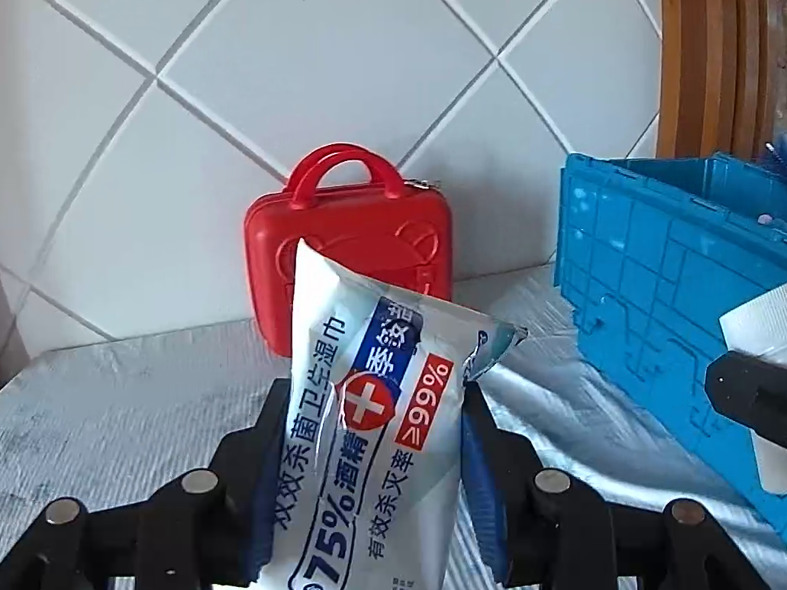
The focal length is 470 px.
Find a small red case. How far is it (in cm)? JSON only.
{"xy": [387, 230], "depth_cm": 63.2}
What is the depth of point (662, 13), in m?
0.778
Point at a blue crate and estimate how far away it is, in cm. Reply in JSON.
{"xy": [662, 243], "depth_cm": 43.1}
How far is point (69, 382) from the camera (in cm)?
63.3
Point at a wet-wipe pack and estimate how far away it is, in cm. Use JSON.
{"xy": [382, 361], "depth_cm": 10.8}
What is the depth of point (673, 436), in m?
0.474
